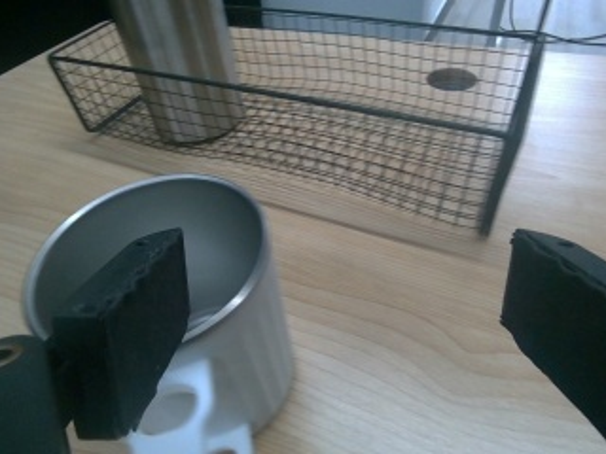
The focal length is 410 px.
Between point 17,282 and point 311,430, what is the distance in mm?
223

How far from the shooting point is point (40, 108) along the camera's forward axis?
46.2 centimetres

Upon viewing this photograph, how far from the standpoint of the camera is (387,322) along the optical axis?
0.759ft

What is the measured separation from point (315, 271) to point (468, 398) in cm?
11.1

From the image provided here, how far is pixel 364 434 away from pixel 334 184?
180 millimetres

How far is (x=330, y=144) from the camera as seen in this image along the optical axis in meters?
0.352

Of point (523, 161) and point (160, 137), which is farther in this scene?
point (160, 137)

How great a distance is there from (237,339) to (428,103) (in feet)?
1.062

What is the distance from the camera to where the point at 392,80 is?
422 mm

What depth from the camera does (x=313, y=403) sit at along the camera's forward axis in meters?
0.205

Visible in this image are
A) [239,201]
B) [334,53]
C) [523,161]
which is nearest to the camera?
[239,201]

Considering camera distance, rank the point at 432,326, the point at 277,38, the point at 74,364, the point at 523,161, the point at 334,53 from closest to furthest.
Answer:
1. the point at 74,364
2. the point at 432,326
3. the point at 523,161
4. the point at 334,53
5. the point at 277,38

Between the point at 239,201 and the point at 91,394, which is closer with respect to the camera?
the point at 91,394

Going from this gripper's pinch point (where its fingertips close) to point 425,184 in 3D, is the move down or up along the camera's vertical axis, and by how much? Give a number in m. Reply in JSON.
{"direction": "up", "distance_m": 0.038}

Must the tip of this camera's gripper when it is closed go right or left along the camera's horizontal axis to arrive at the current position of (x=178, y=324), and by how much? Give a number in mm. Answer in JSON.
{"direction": "left", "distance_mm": 37}

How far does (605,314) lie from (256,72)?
0.456 metres

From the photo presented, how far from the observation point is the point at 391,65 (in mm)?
446

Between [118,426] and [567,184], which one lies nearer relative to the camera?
[118,426]

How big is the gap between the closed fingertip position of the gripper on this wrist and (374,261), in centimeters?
15.3

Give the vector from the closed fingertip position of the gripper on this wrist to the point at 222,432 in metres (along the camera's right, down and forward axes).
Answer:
(-0.044, 0.079, 0.058)

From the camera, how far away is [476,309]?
0.230 m

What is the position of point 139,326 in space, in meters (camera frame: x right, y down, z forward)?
(-0.028, 0.017, 0.071)

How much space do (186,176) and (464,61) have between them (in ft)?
1.238

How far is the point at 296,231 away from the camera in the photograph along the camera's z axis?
11.28 inches

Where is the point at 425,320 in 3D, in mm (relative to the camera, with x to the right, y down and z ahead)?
(68, 52, 229)

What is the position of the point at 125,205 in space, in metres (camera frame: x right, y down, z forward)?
(-0.075, -0.009, 0.176)

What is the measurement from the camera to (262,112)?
40.3 centimetres
